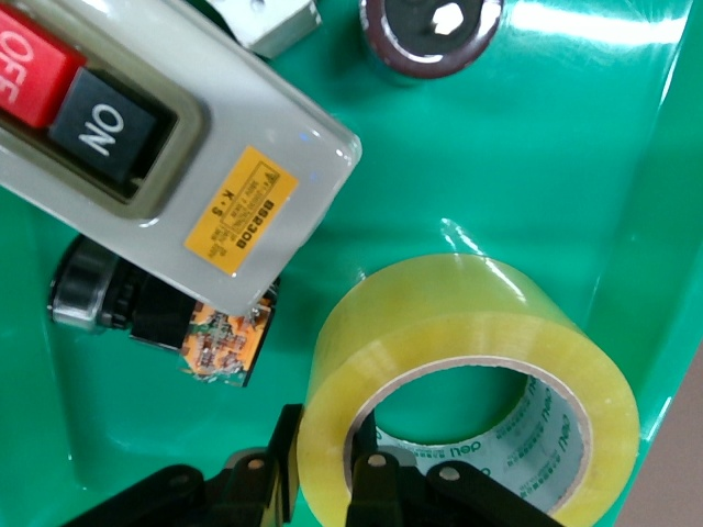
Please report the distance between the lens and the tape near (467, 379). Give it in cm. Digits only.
18.2
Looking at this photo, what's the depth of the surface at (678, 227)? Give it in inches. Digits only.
5.6
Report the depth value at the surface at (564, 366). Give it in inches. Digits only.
4.9
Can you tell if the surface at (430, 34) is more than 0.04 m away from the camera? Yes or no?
Yes
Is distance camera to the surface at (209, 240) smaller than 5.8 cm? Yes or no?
No
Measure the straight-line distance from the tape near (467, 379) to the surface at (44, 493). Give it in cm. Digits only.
18.6
